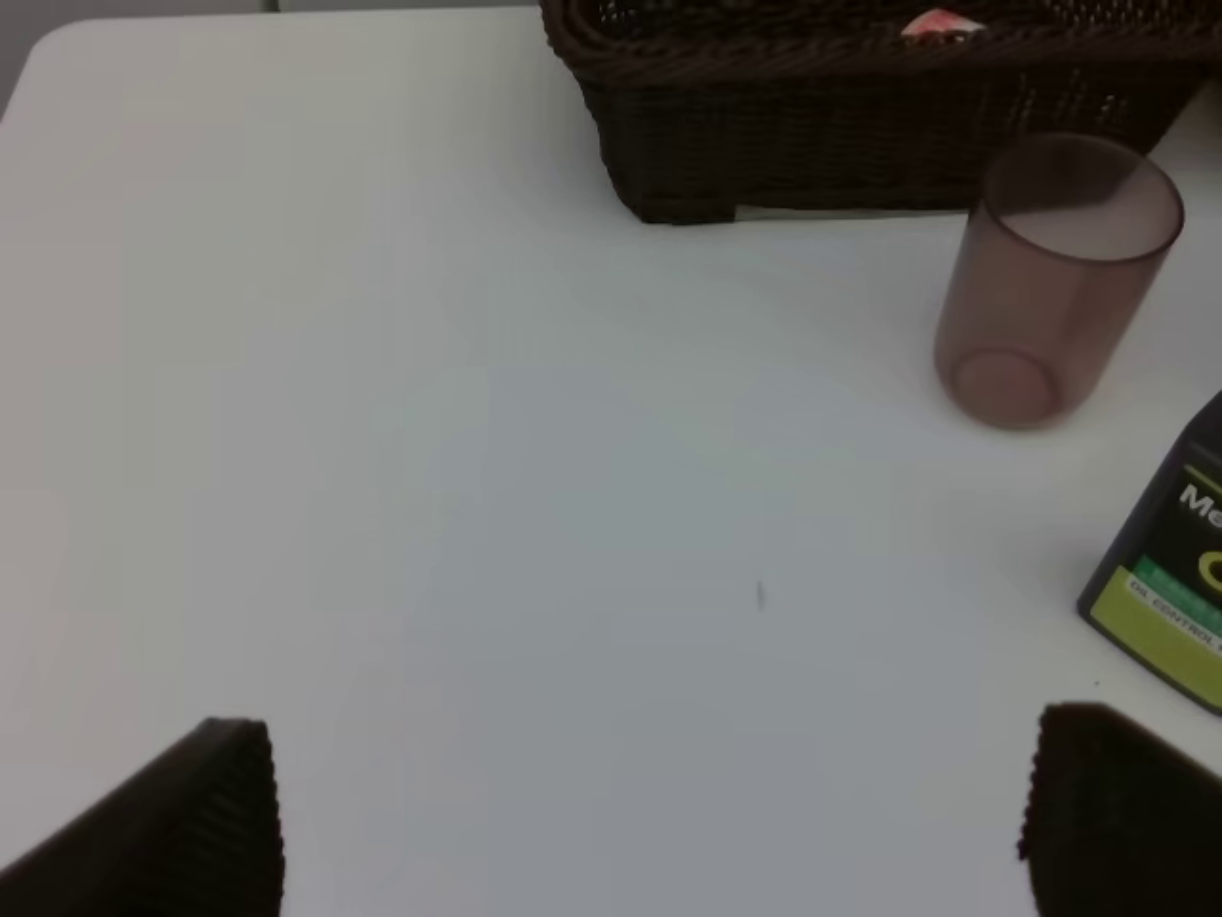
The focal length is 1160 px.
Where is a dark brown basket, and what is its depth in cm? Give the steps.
Pixel: (728, 104)
Opposite edges: (590, 111), (1179, 111)
Size in pixels = 1179 - 590 = 589 px
Physical size: about 25.1 cm
Depth = focal length * physical size / size in pixels = 1160 * 25.1 / 589 = 49.4 cm
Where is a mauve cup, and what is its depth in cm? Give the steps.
Pixel: (1075, 220)
Opposite edges: (967, 411), (1115, 144)
Size in pixels = sqrt((1115 - 967)^2 + (411 - 144)^2) = 305 px
Physical size: about 11.5 cm
Depth = focal length * physical size / size in pixels = 1160 * 11.5 / 305 = 43.7 cm
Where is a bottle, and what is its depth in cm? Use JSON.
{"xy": [1152, 597], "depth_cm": 38.3}
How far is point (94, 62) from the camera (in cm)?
66.2
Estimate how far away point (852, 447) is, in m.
0.474
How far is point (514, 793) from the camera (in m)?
0.379
